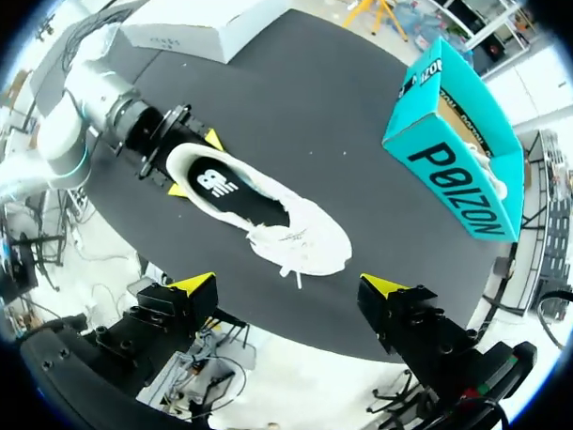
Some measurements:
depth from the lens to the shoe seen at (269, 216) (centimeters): 31.6
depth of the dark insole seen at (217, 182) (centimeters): 27.7
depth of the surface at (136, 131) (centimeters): 19.1
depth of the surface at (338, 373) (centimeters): 113.9
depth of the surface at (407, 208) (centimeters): 34.2
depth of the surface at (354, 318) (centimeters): 33.8
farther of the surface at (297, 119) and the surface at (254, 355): surface at (254, 355)
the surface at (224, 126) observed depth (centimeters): 31.3
